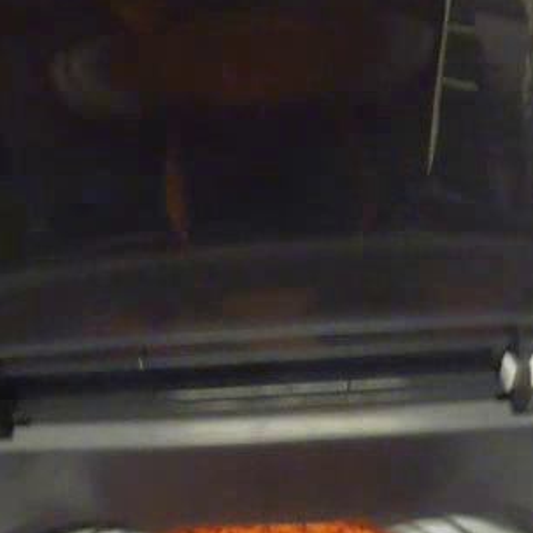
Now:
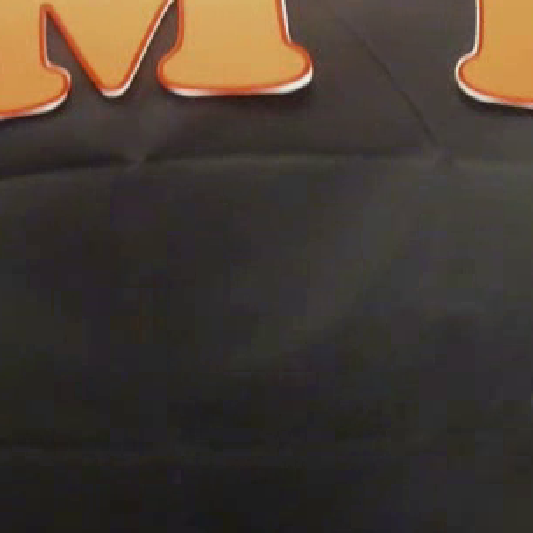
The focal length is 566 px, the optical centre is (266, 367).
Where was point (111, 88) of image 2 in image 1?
out of view
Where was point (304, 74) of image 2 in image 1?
out of view
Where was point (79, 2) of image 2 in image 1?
out of view
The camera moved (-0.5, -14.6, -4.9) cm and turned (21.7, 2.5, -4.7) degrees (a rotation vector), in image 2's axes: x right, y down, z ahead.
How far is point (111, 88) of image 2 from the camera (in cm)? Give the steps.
In image 1: out of view, so can't triangulate
Depth by eye ≈ 48.8 cm
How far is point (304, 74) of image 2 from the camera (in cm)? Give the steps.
In image 1: out of view, so can't triangulate
Depth by eye ≈ 49.0 cm
